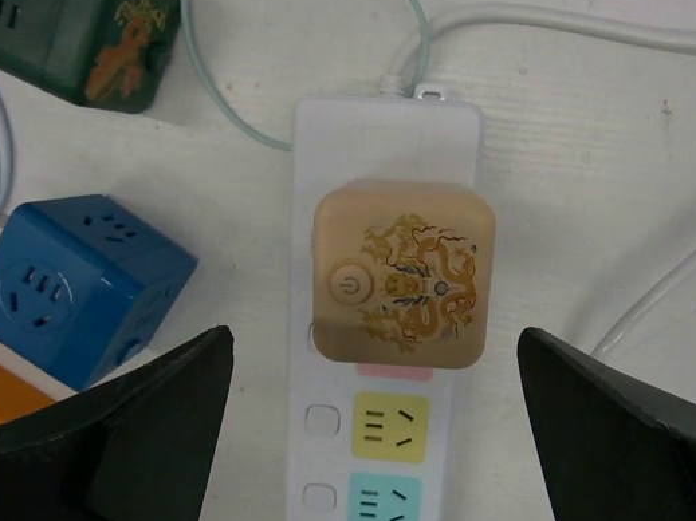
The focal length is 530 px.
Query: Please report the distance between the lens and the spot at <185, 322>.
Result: 27.8 cm.
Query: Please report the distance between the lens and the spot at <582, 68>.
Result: 22.9 cm.
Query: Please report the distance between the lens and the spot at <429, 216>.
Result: 15.9 cm.
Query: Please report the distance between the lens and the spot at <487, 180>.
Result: 24.3 cm.
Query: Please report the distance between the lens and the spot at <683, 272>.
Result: 23.8 cm.
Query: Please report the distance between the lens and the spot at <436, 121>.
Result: 21.6 cm.
